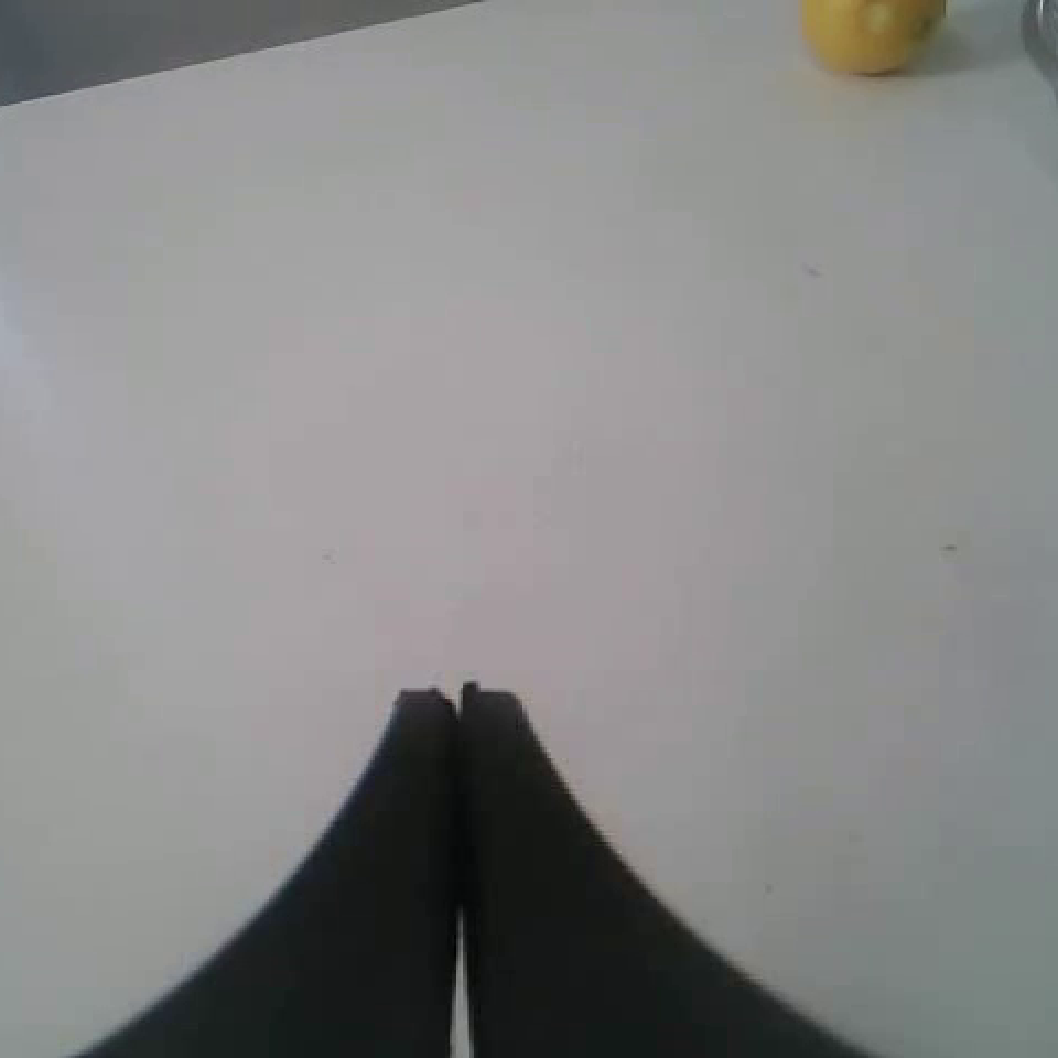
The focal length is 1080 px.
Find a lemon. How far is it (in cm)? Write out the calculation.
Location: (854, 34)
Opposite edges: (805, 37), (929, 37)
Size in pixels = 929 − 805 = 124 px
Actual size ≈ 5.2 cm
Distance from the camera = focal length × actual size ÷ size in pixels = 1080 × 5.2 ÷ 124 = 45.3 cm
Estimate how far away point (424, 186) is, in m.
0.498
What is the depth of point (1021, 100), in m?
0.453
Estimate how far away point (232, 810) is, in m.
0.257
